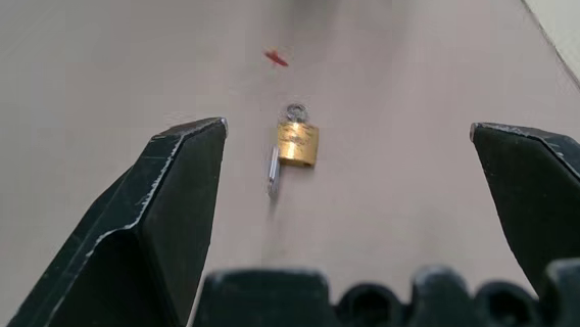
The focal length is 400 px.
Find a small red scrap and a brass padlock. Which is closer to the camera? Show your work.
Small red scrap: pixel (271, 54), depth ~ 25.4 cm
Brass padlock: pixel (298, 136), depth ~ 22.4 cm
Depths: 22.4 < 25.4
Closer to the camera: brass padlock
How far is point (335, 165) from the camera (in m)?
0.226
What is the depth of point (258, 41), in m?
0.257
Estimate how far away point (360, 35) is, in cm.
27.8
